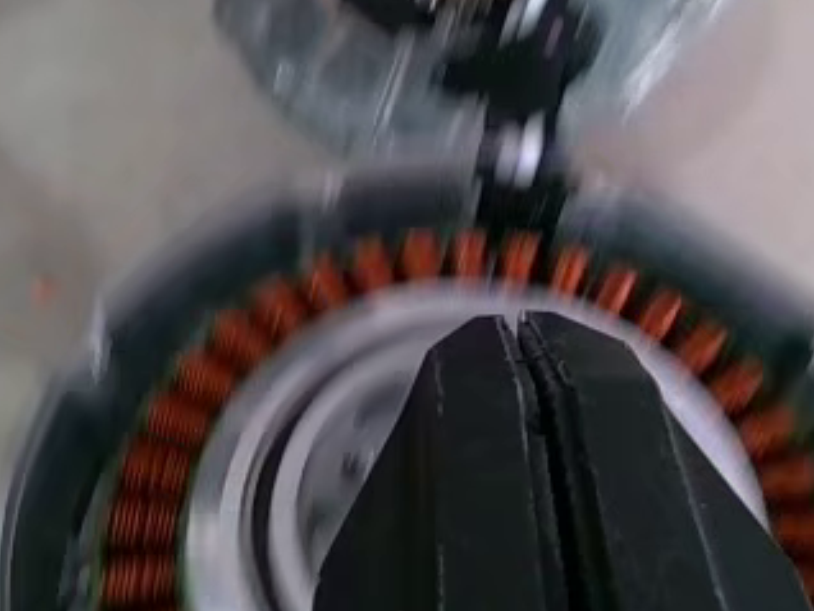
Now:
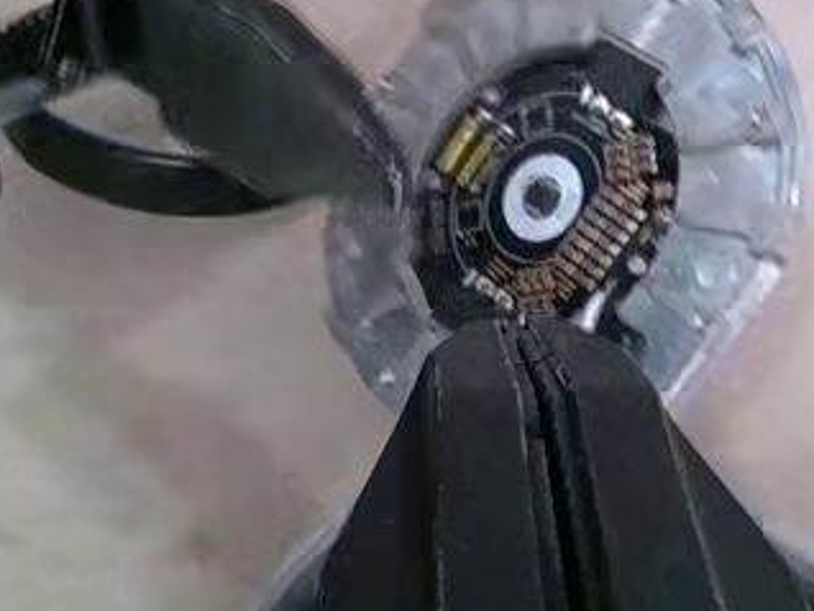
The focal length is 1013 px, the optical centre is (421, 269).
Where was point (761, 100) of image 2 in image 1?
out of view
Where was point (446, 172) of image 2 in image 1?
out of view
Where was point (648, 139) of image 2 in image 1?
out of view
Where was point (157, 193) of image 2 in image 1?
out of view
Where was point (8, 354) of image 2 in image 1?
out of view
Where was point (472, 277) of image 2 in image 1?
out of view
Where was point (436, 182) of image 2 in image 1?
out of view
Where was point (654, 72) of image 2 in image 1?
out of view
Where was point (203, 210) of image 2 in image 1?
out of view
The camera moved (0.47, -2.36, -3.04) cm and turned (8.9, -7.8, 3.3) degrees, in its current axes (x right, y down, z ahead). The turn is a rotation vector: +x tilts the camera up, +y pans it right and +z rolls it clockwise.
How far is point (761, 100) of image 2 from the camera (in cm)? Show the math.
Same point in image 1: out of view, so can't triangulate
Estimated depth ~ 14.8 cm
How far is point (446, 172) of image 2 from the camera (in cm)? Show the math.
Same point in image 1: out of view, so can't triangulate
Estimated depth ~ 18.1 cm
